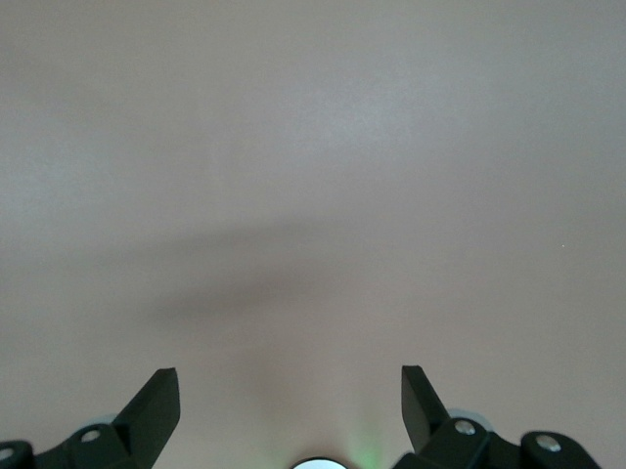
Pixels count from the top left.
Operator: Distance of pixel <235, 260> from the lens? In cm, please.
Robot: 64.3 cm
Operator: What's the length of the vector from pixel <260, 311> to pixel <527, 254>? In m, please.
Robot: 0.466 m
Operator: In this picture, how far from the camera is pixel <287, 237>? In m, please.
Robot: 0.635 m
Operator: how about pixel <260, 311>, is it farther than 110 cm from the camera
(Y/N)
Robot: N
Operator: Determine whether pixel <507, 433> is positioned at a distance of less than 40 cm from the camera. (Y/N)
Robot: N
